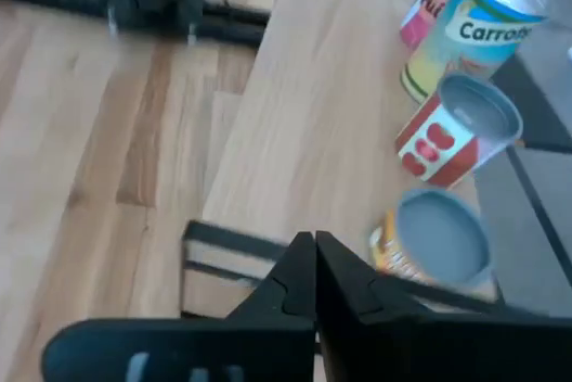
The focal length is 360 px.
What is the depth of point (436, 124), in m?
0.235
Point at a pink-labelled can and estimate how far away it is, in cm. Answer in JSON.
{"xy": [463, 126], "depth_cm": 22.1}
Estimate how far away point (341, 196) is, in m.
0.236
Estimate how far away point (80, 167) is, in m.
0.359
